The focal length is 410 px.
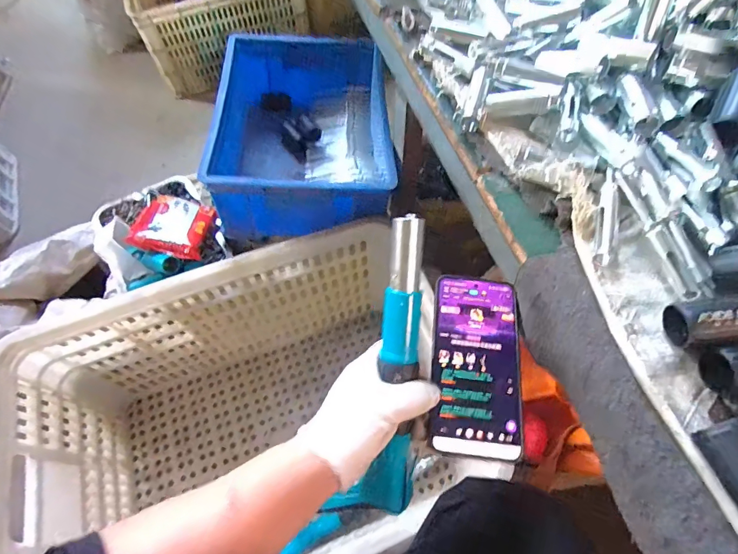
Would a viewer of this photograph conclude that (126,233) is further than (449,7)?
Yes

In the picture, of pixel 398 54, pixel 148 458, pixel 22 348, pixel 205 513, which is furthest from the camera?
pixel 148 458

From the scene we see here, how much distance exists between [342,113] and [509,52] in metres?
0.492

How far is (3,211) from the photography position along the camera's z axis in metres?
1.137

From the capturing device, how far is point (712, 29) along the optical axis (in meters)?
0.406

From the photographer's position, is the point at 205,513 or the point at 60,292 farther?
the point at 60,292

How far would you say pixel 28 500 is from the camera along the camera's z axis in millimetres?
578

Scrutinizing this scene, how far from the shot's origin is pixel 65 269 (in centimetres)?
85.1

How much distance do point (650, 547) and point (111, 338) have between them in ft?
2.514

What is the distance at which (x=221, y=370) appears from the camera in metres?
0.949

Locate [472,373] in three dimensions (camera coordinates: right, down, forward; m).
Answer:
(0.091, 0.085, 0.363)

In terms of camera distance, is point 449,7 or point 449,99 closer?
point 449,99

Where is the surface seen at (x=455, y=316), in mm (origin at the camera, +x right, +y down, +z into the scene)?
(81, 37, 388)

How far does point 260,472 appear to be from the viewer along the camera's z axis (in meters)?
0.304

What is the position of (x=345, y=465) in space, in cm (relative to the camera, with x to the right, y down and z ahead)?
(-1.7, 13.9, 30.7)

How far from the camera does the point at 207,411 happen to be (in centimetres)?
89.3

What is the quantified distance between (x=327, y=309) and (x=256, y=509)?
25.46 inches

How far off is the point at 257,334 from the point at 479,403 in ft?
2.112

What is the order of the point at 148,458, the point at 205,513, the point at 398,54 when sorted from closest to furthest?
the point at 205,513 → the point at 398,54 → the point at 148,458

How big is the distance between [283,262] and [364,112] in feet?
1.326

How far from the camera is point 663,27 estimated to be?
0.407m

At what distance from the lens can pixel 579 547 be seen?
1.303ft

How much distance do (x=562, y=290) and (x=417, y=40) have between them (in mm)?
368
